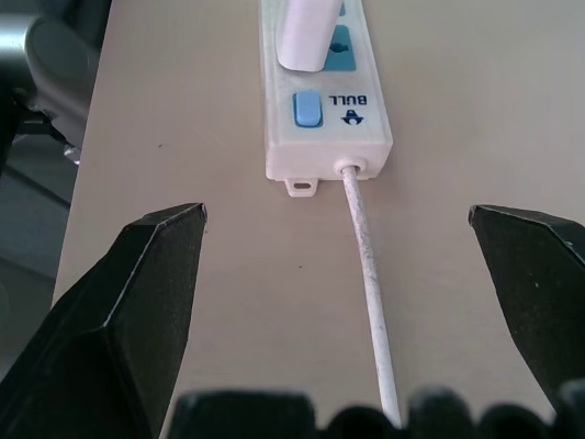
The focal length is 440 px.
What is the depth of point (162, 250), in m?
0.07
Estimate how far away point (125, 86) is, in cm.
23.4
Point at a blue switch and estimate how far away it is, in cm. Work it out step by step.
Pixel: (306, 101)
Opposite edges: (295, 109), (321, 107)
Span in the image = √((321 − 295)² + (109 − 107)²) = 26 px
True span ≈ 1.1 cm
Distance from the camera = focal length × true span ÷ span in the image = 440 × 1.1 ÷ 26 = 18.6 cm
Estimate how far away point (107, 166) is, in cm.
20.8
